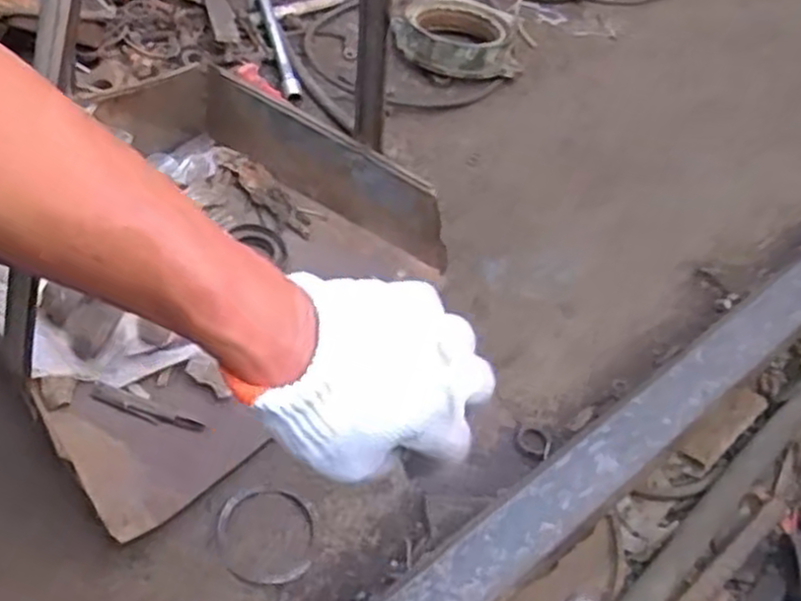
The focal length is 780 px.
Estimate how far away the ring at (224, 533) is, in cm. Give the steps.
Opposite edges: (214, 536), (316, 536)
Real size ≈ 7.0 cm
Size in the image = 316 − 214 = 102 px
Depth = focal length × real size ÷ size in the image = 780 × 7.0 ÷ 102 = 53.5 cm
